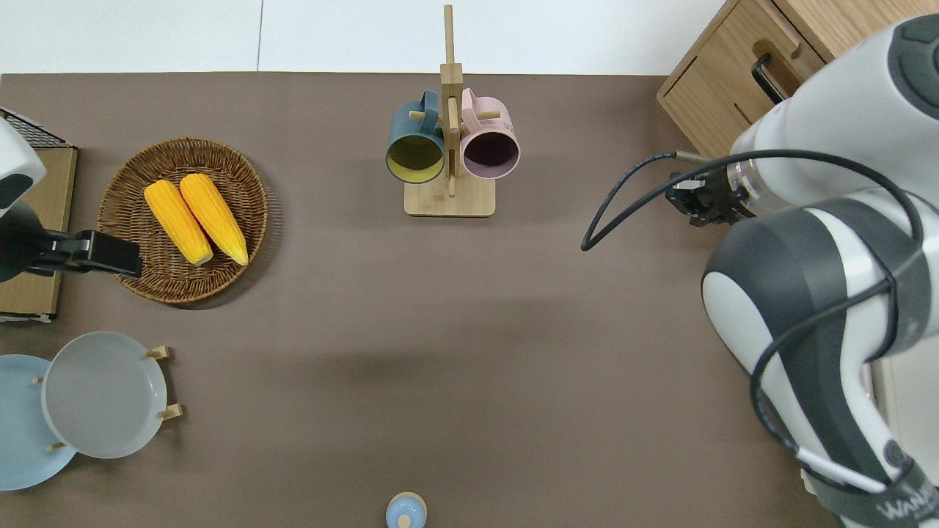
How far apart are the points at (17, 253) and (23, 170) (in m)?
0.085
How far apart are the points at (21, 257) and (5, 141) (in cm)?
10.0
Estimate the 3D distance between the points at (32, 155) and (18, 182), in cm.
2.1
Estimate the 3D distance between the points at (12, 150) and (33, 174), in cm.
1.9
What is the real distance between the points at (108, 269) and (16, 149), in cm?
15.3
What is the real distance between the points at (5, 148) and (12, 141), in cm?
0.7
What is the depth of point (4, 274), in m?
0.400
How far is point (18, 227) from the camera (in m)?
0.394
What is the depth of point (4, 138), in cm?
35.3
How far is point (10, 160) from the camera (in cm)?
34.8
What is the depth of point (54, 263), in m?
0.446
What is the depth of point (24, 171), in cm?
35.3
